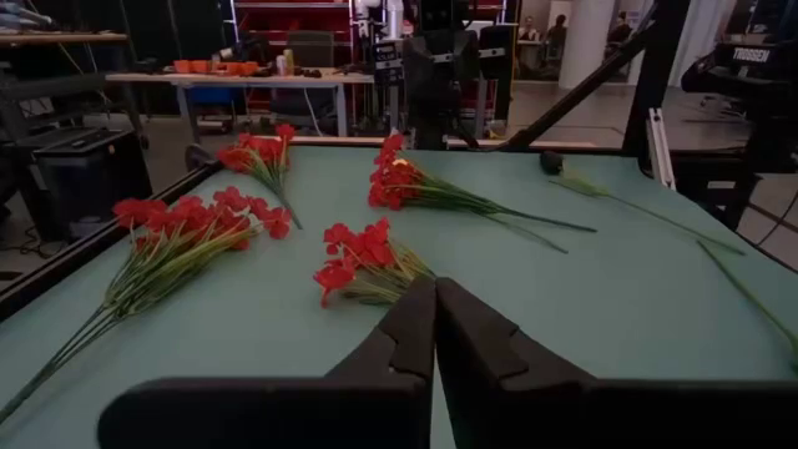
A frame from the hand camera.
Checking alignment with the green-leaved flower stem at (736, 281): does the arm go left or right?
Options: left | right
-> right
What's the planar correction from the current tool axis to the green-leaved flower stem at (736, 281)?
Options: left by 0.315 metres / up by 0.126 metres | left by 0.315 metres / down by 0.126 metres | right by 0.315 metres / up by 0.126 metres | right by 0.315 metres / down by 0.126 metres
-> right by 0.315 metres / down by 0.126 metres
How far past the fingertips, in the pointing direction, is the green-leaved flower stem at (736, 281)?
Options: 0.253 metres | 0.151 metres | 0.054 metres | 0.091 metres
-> 0.253 metres
